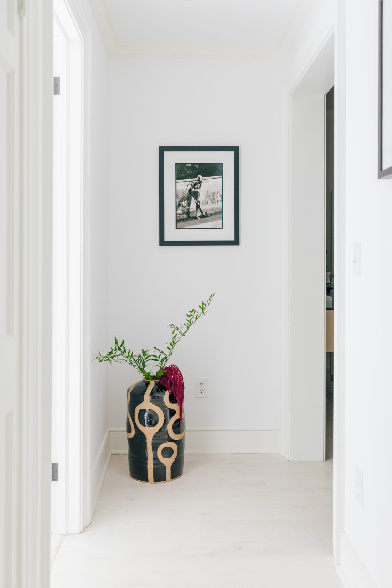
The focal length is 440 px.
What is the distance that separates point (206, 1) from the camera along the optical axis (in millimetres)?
2193

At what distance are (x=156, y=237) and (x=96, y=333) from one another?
2.53 ft

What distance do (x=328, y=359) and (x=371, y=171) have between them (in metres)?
3.13

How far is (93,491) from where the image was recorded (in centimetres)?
214

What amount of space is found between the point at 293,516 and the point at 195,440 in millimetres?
874

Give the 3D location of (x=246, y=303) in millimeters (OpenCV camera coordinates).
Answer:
(322, 62, 2768)

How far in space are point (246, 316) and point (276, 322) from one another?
198mm

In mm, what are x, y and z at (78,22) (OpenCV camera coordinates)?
(-488, -1129, 1815)

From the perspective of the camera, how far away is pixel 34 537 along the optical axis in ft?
3.88

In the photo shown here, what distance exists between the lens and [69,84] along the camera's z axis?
1.90 meters

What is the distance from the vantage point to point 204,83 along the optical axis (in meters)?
2.70

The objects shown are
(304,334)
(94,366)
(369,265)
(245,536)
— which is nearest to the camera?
(369,265)

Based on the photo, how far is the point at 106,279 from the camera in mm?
2664

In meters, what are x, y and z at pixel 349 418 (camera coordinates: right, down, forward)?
(0.57, 0.47, 1.64)

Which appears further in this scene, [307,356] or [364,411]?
[307,356]

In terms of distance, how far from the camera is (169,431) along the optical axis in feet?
7.62

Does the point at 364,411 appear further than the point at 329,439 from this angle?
No

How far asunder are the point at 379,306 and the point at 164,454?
1476mm

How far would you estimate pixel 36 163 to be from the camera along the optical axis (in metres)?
1.18

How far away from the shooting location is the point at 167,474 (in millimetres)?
2377

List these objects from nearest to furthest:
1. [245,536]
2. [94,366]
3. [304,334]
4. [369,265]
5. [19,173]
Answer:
[19,173] → [369,265] → [245,536] → [94,366] → [304,334]

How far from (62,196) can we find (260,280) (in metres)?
1.36
